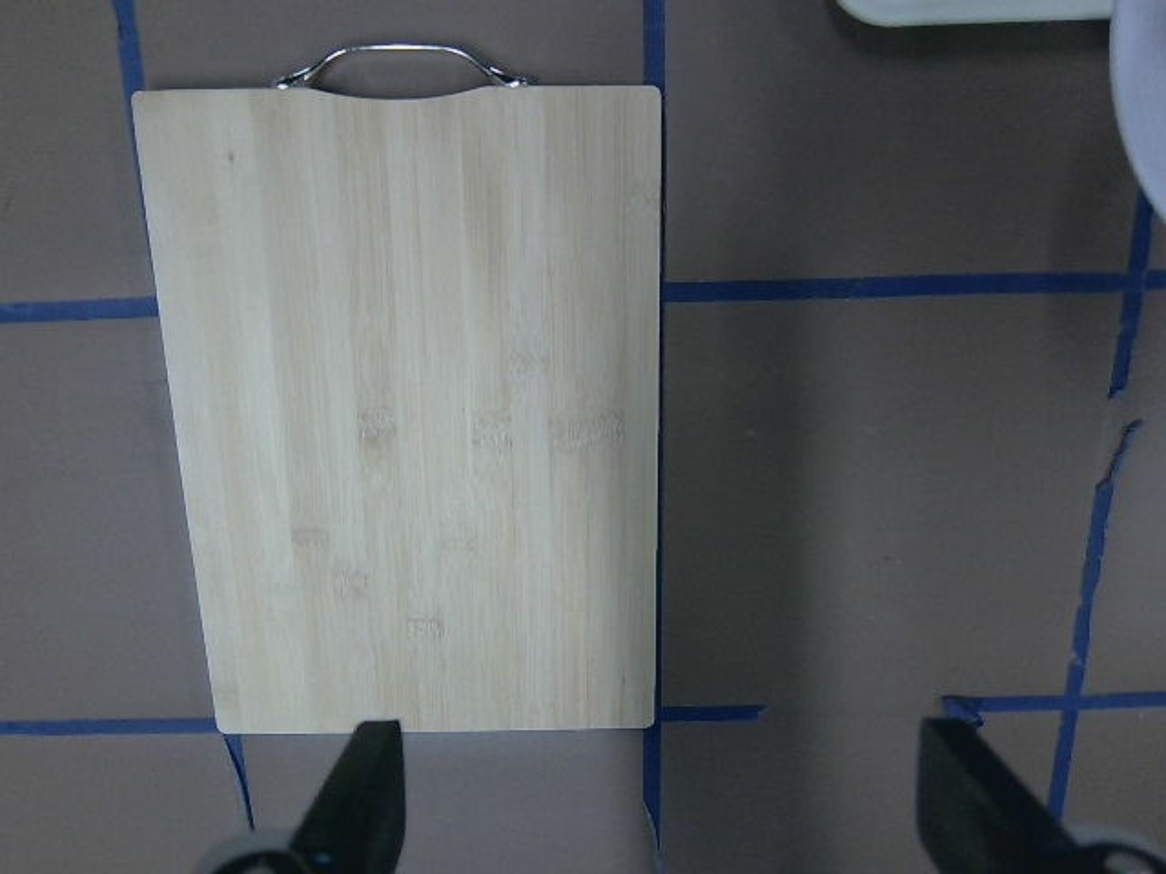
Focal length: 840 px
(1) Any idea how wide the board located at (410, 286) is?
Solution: roughly 24.1 centimetres
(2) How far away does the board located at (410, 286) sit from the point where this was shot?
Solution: roughly 40.4 centimetres
